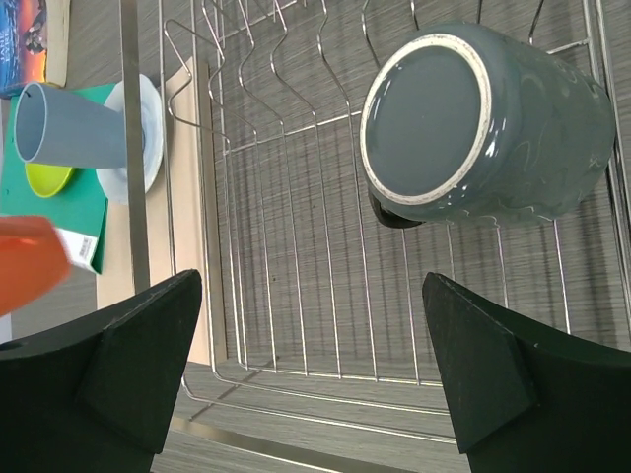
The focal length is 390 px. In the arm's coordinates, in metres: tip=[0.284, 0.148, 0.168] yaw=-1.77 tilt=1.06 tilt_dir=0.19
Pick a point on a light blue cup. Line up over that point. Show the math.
Light blue cup: at (64, 128)
Where the gripper would land: (432, 273)
Error right in the image ≈ -0.304 m
Error up in the image ≈ 0.129 m
Image right, in the arm's axes = (cos(yaw), sin(yaw)) = (cos(-1.77), sin(-1.77)) = (-0.198, -0.980)
Image up, in the arm's axes = (-sin(yaw), cos(yaw)) = (0.980, -0.198)
Move = error right * image right + error up * image up = -0.304 * (-0.198, -0.980) + 0.129 * (0.980, -0.198) = (0.187, 0.272) m
New position = tip + move = (0.284, 0.148) + (0.187, 0.272) = (0.471, 0.420) m
Length of the move = sqrt(0.187^2 + 0.272^2) = 0.330 m
Lined up to begin with (within 0.02 m)? 0.330 >= 0.02, so no
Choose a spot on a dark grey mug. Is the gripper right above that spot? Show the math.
Dark grey mug: at (483, 130)
Where the gripper would land: (432, 273)
Error right in the image ≈ 0.059 m
Error up in the image ≈ 0.056 m
Image right, in the arm's axes = (cos(yaw), sin(yaw)) = (cos(-1.77), sin(-1.77)) = (-0.198, -0.980)
Image up, in the arm's axes = (-sin(yaw), cos(yaw)) = (0.980, -0.198)
Move = error right * image right + error up * image up = 0.059 * (-0.198, -0.980) + 0.056 * (0.980, -0.198) = (0.043, -0.069) m
New position = tip + move = (0.284, 0.148) + (0.043, -0.069) = (0.327, 0.079) m
Length of the move = sqrt(0.043^2 + (-0.069)^2) = 0.081 m
Lined up (within 0.02 m)? 0.081 >= 0.02, so no
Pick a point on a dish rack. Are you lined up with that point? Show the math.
Dish rack: at (325, 320)
Where the gripper would land: (432, 273)
Error right in the image ≈ -0.090 m
Error up in the image ≈ -0.042 m
Image right, in the arm's axes = (cos(yaw), sin(yaw)) = (cos(-1.77), sin(-1.77)) = (-0.198, -0.980)
Image up, in the arm's axes = (-sin(yaw), cos(yaw)) = (0.980, -0.198)
Move = error right * image right + error up * image up = -0.090 * (-0.198, -0.980) + (-0.042) * (0.980, -0.198) = (-0.023, 0.097) m
New position = tip + move = (0.284, 0.148) + (-0.023, 0.097) = (0.261, 0.245) m
Length of the move = sqrt((-0.023)^2 + 0.097^2) = 0.100 m
Lined up (within 0.02 m)? 0.100 >= 0.02, so no
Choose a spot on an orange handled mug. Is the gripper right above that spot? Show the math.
Orange handled mug: at (34, 261)
Where the gripper would land: (432, 273)
Error right in the image ≈ -0.230 m
Error up in the image ≈ 0.007 m
Image right, in the arm's axes = (cos(yaw), sin(yaw)) = (cos(-1.77), sin(-1.77)) = (-0.198, -0.980)
Image up, in the arm's axes = (-sin(yaw), cos(yaw)) = (0.980, -0.198)
Move = error right * image right + error up * image up = -0.230 * (-0.198, -0.980) + 0.007 * (0.980, -0.198) = (0.052, 0.224) m
New position = tip + move = (0.284, 0.148) + (0.052, 0.224) = (0.336, 0.372) m
Length of the move = sqrt(0.052^2 + 0.224^2) = 0.230 m
Lined up (within 0.02 m)? 0.230 >= 0.02, so no
